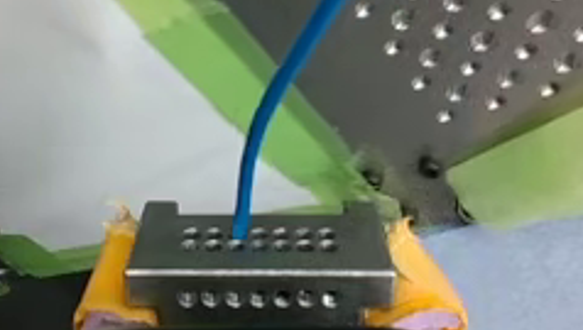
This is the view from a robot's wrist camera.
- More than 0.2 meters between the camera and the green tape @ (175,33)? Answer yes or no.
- yes
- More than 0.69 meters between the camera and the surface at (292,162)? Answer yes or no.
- no
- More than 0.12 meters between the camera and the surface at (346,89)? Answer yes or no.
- yes
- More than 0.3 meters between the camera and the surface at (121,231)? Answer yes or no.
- no
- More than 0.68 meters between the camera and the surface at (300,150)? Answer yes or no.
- no
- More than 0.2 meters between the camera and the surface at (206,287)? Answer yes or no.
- no
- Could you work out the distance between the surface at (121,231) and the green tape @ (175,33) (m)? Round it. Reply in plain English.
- roughly 0.18 meters
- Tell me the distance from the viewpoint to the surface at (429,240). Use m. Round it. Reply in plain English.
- Close to 0.36 meters.
